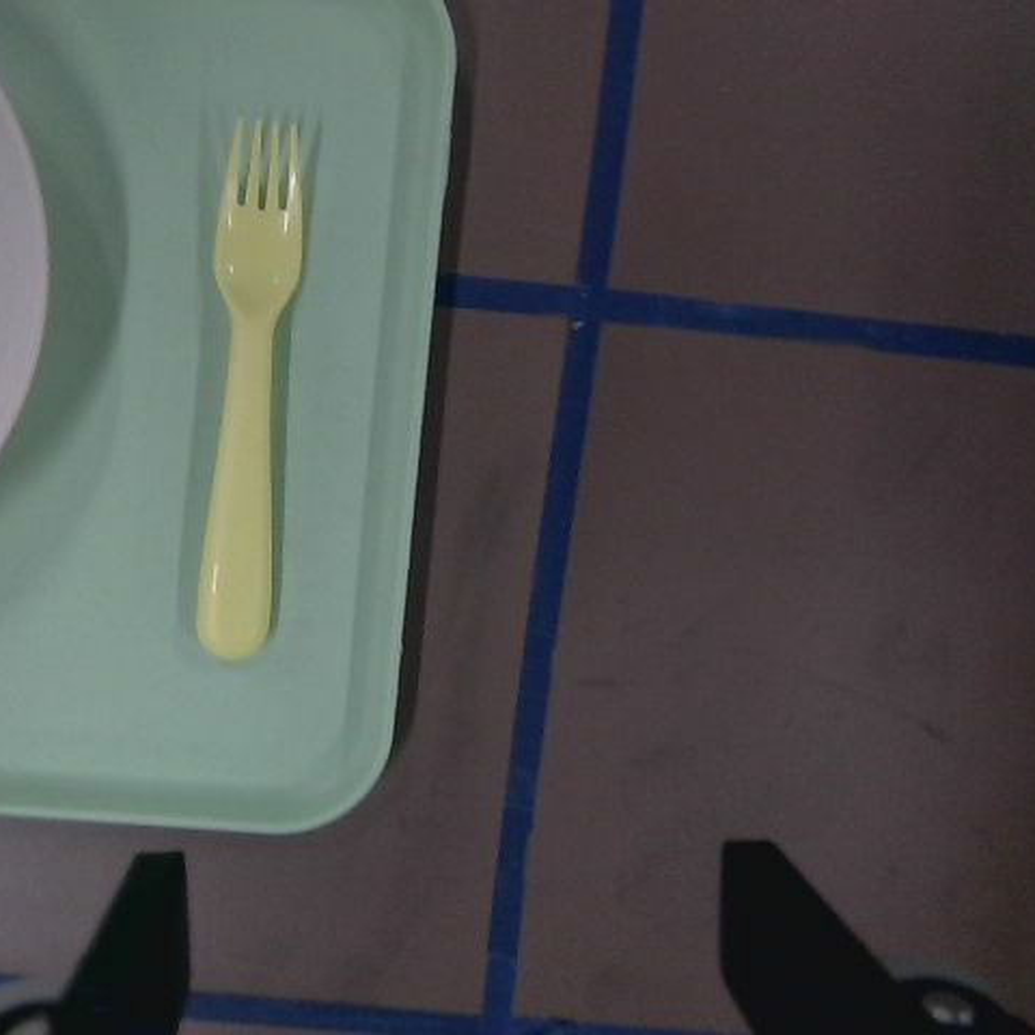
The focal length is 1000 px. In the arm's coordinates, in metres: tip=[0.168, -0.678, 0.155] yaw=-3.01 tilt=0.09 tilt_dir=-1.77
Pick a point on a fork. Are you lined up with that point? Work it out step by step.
Fork: at (257, 253)
Where the gripper would land: (404, 695)
Gap right in the picture ~ -0.041 m
Gap up in the picture ~ 0.135 m
Picture right, in the arm's axes = (cos(yaw), sin(yaw)) = (cos(-3.01), sin(-3.01)) = (-0.991, -0.131)
Picture up, in the arm's axes = (-sin(yaw), cos(yaw)) = (0.131, -0.991)
Move = gap right * picture right + gap up * picture up = -0.041 * (-0.991, -0.131) + 0.135 * (0.131, -0.991) = (0.058, -0.128) m
Goal = tip + move = (0.168, -0.678) + (0.058, -0.128) = (0.226, -0.806) m
Length of the move = sqrt(0.058**2 + (-0.128)**2) = 0.141 m
Lined up (within 0.02 m)? 0.141 >= 0.02, so no
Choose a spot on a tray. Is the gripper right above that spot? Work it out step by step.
Tray: at (22, 669)
Where the gripper would land: (404, 695)
Gap right in the picture ~ -0.118 m
Gap up in the picture ~ 0.012 m
Picture right, in the arm's axes = (cos(yaw), sin(yaw)) = (cos(-3.01), sin(-3.01)) = (-0.991, -0.131)
Picture up, in the arm's axes = (-sin(yaw), cos(yaw)) = (0.131, -0.991)
Move = gap right * picture right + gap up * picture up = -0.118 * (-0.991, -0.131) + 0.012 * (0.131, -0.991) = (0.119, 0.004) m
Goal = tip + move = (0.168, -0.678) + (0.119, 0.004) = (0.287, -0.674) m
Length of the move = sqrt(0.119**2 + 0.004**2) = 0.119 m
Lined up (within 0.02 m)? 0.119 >= 0.02, so no
